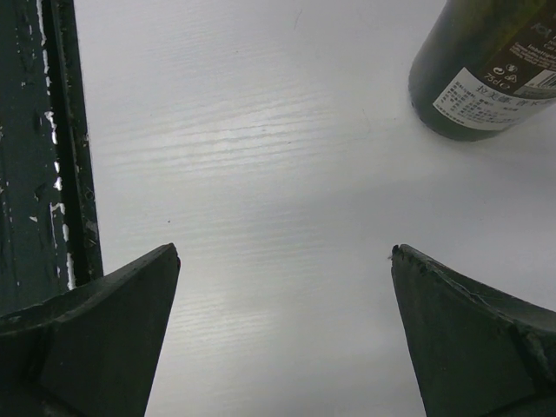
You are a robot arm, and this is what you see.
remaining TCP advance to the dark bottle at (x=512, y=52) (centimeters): 5.1
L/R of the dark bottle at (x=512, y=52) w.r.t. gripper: right
